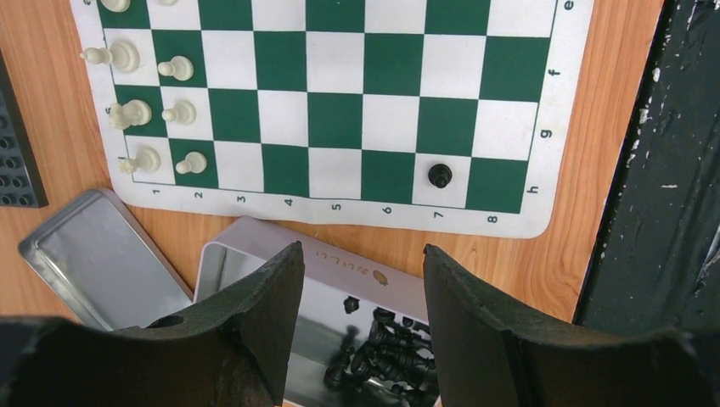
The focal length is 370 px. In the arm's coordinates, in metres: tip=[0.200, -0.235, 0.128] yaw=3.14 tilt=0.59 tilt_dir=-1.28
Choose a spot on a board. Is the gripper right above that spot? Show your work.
Board: at (348, 92)
Going straight down, the gripper lands at: (395, 179)
Offset right in the image ≈ -0.033 m
Offset up in the image ≈ 0.058 m
Image right, in the arm's axes = (cos(yaw), sin(yaw)) = (cos(3.14), sin(3.14)) = (-1.000, 0.002)
Image up, in the arm's axes = (-sin(yaw), cos(yaw)) = (-0.002, -1.000)
Move = offset right × image right + offset up × image up = -0.033 × (-1.000, 0.002) + 0.058 × (-0.002, -1.000) = (0.033, -0.058) m
Goal = tip + move = (0.200, -0.235) + (0.033, -0.058) = (0.233, -0.293) m
Distance to move = √(0.033² + (-0.058)²) = 0.067 m
Lined up (within 0.02 m)? 0.067 ≥ 0.02, so no
